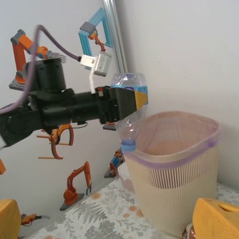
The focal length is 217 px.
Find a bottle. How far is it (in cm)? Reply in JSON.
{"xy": [127, 118], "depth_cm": 41.2}
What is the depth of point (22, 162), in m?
0.781
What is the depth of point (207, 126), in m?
0.608
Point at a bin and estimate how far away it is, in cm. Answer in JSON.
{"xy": [175, 186], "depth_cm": 53.3}
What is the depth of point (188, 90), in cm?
78.9
